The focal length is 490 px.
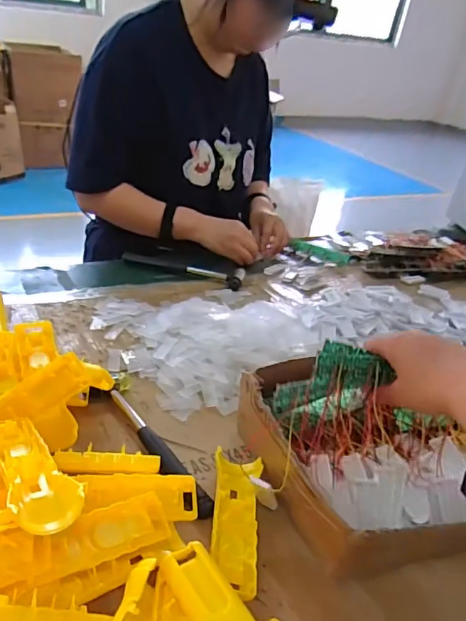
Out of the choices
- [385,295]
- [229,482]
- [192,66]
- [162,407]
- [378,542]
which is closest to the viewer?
[378,542]

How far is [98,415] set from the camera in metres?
0.571

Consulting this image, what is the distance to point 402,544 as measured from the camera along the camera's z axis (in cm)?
39.2

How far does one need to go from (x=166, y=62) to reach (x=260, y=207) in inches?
13.82

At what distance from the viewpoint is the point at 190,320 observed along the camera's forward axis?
728mm

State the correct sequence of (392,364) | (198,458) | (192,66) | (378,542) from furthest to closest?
1. (192,66)
2. (198,458)
3. (392,364)
4. (378,542)

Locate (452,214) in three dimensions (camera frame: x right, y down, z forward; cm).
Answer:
(54.1, -22.4, 133.6)

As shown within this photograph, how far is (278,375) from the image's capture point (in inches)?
22.01

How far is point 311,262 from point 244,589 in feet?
2.629

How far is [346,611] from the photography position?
398 millimetres

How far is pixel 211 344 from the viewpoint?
2.260 ft

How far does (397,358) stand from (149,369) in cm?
34.8

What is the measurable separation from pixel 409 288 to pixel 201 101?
0.545m

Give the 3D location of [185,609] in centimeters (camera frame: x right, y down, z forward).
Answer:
(-3.6, 23.5, 35.1)

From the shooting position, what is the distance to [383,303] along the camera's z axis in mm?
873

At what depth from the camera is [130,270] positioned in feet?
3.073

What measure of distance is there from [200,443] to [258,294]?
42.9 cm

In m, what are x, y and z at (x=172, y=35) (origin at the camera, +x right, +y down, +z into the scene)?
(-0.115, -0.482, 0.978)

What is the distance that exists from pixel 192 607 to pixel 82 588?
0.304ft

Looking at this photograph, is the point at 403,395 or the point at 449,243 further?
the point at 449,243

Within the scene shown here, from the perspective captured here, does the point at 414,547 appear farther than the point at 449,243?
No

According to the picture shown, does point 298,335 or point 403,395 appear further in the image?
point 298,335

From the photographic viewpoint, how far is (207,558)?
38.1cm
